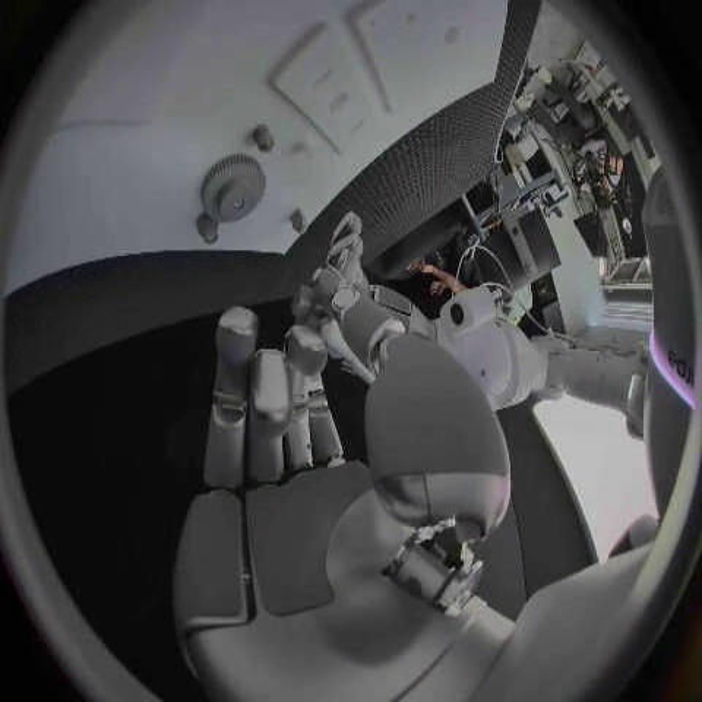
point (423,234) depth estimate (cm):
127.4
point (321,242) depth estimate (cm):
36.5
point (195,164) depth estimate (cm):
10.0
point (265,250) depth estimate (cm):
27.7
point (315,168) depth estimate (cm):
18.6
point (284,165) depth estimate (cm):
16.0
